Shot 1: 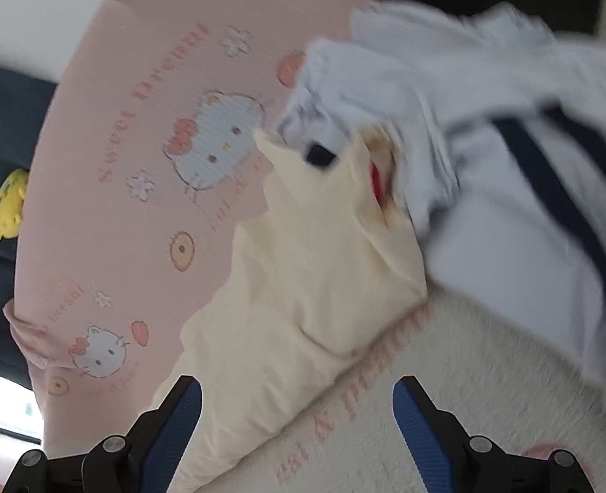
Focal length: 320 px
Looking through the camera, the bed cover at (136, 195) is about 503mm away.
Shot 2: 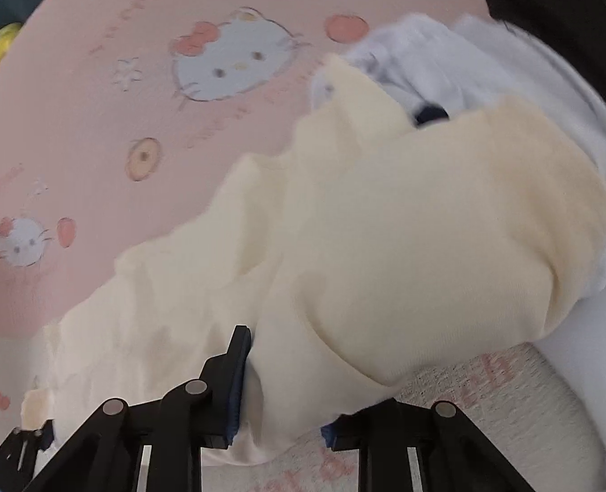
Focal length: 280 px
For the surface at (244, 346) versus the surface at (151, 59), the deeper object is the surface at (151, 59).
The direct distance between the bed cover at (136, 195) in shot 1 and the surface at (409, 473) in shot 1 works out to 558mm.
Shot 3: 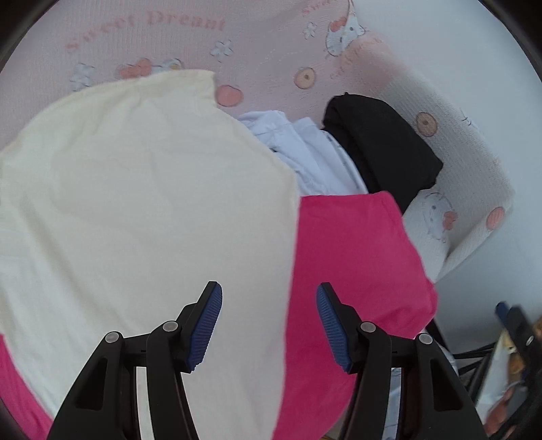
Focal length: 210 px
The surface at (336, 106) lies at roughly 288mm from the camera.
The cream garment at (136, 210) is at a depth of 211mm.
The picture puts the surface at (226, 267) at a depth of 200mm.
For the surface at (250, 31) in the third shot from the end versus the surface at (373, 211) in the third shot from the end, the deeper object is the surface at (250, 31) in the third shot from the end.
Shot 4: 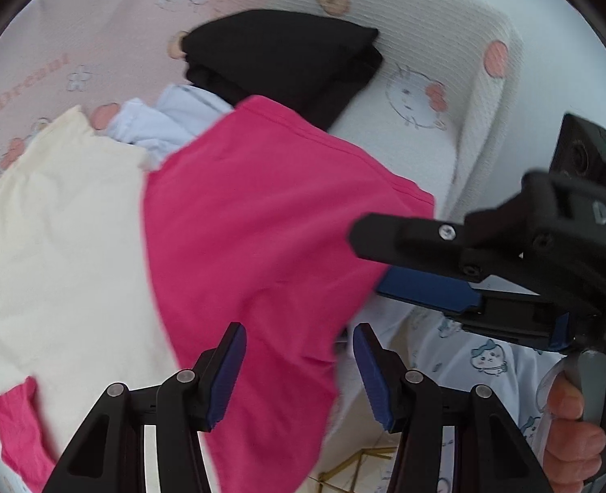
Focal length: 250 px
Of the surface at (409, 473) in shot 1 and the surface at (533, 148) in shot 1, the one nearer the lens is the surface at (533, 148) in shot 1.
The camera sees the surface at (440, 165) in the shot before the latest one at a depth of 274mm.
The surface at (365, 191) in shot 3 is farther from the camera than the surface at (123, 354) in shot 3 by 210mm.
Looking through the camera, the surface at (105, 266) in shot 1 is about 543mm away.
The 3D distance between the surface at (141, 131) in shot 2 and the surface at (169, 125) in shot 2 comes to 53mm.
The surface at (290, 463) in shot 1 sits 186mm from the camera.
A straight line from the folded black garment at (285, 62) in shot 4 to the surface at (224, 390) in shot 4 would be 303mm long.
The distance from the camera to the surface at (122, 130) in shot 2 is 347mm.
